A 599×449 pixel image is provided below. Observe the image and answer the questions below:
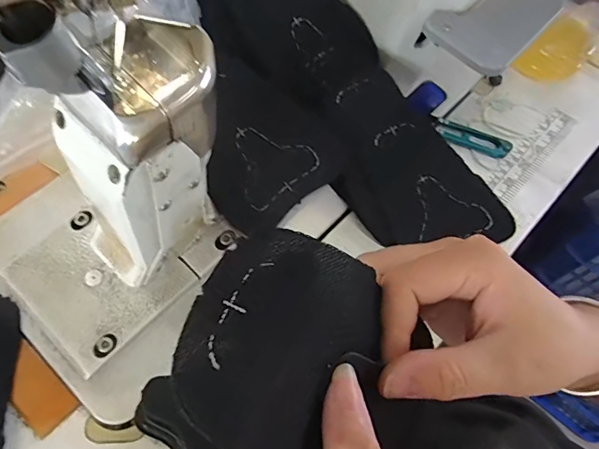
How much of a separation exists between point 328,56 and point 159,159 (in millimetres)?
232

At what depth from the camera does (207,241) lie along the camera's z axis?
0.334 metres

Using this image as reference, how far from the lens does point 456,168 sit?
15.38 inches

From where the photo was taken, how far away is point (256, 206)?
340 mm

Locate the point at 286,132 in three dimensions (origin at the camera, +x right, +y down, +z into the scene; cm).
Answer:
(-1.1, -7.5, 36.2)

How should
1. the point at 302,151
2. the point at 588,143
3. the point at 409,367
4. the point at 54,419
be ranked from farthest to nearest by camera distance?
1. the point at 588,143
2. the point at 302,151
3. the point at 54,419
4. the point at 409,367

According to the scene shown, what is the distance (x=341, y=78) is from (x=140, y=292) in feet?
0.782

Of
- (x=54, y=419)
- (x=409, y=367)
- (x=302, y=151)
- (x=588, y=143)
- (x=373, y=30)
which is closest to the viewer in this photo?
(x=409, y=367)

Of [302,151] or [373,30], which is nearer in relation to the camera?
[302,151]

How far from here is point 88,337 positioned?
294 millimetres

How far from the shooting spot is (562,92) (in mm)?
465

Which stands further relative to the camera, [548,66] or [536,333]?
[548,66]

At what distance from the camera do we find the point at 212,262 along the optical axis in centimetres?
33.1

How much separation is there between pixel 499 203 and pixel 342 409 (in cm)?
29.3

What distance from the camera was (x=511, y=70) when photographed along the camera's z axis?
0.468 metres

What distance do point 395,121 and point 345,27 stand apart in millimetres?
93

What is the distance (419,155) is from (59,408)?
0.333 meters

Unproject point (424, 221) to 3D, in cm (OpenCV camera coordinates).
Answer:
(10.1, -0.3, 37.1)

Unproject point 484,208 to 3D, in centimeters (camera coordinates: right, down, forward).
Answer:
(15.4, -1.4, 38.6)

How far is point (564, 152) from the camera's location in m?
0.430

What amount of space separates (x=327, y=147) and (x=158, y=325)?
0.193 meters

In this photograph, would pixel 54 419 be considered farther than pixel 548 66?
No

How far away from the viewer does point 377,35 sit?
1.309ft
